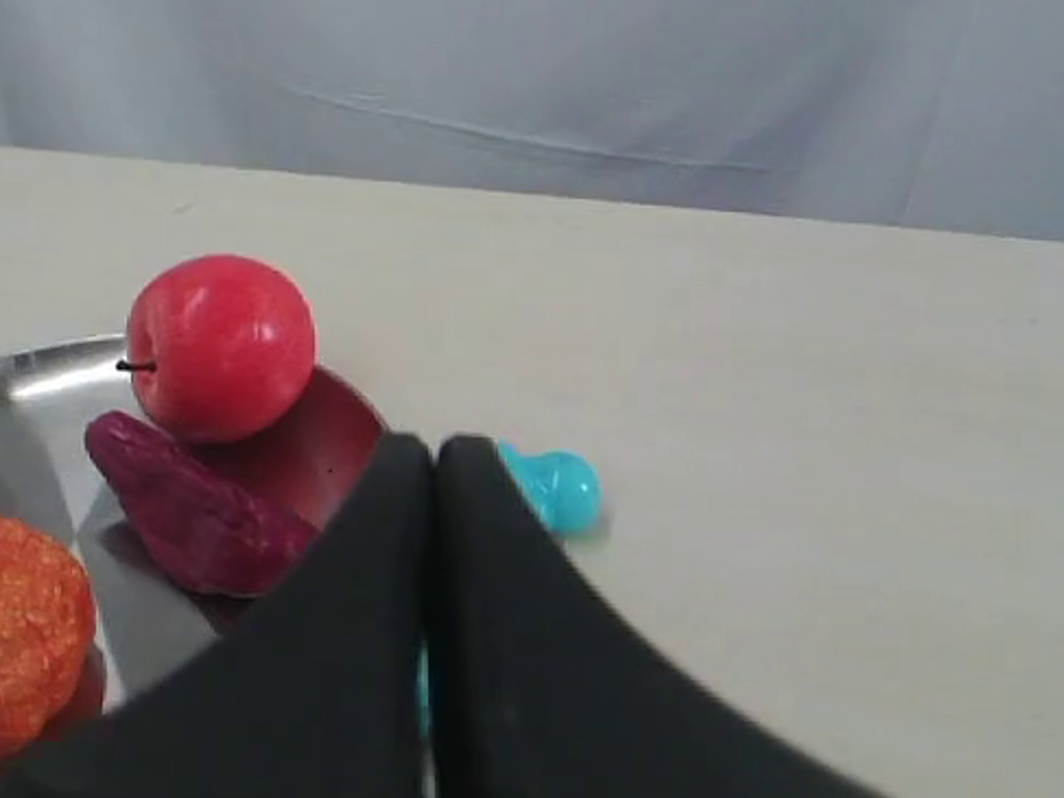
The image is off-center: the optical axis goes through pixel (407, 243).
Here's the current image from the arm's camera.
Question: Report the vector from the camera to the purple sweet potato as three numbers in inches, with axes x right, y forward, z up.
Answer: (-2.6, 15.0, -4.1)

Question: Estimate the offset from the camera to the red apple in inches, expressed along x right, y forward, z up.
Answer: (-3.0, 17.2, -1.8)

